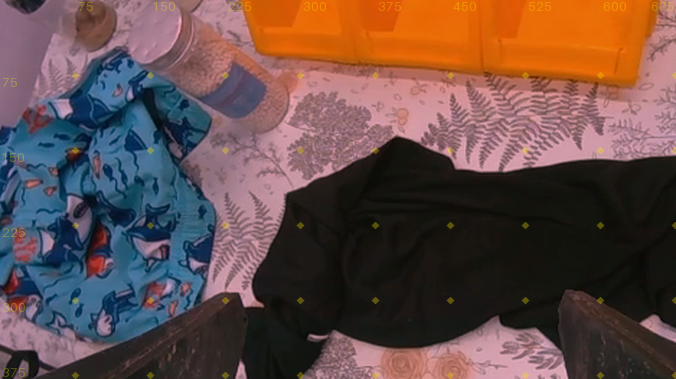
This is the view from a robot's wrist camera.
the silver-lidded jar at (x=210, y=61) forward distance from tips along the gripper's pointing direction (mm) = 332
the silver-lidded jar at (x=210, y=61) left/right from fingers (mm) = 163 left
